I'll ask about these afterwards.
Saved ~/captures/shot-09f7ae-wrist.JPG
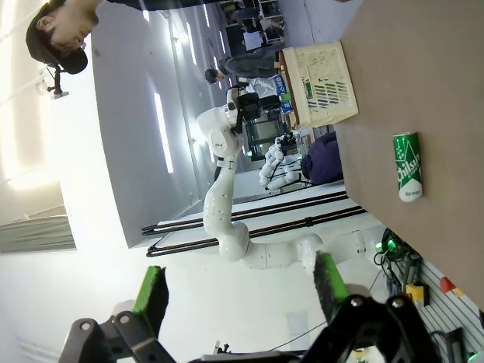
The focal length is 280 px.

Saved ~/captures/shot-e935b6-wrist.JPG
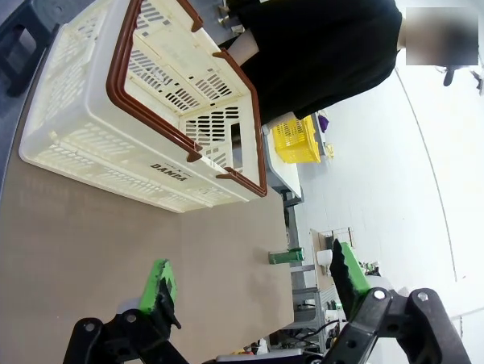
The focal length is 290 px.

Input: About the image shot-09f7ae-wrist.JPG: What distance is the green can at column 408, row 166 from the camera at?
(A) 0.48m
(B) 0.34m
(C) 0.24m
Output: (A)
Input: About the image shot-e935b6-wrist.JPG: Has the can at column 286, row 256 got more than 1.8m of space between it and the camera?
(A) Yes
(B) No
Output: (B)
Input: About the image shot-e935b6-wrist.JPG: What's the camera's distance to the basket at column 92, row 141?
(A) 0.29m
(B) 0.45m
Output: (A)
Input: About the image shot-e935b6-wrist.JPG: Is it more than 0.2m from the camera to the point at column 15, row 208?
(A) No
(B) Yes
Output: (B)
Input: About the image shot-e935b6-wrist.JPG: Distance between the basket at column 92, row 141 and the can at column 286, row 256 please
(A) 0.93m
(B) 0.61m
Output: (A)
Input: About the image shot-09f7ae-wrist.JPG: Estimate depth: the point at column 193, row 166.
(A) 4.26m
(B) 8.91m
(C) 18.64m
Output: (A)
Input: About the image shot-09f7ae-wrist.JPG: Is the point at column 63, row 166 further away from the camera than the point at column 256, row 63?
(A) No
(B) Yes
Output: (A)
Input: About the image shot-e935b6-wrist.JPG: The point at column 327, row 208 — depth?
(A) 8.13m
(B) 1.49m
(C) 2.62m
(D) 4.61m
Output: (D)
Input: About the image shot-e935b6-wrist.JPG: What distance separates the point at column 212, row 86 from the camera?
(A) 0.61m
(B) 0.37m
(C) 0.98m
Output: (A)
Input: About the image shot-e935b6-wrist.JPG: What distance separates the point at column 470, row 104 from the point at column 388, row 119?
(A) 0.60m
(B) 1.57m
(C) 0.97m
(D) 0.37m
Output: (B)
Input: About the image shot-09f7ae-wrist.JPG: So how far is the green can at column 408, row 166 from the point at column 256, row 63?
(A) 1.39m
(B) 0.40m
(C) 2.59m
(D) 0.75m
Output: (C)
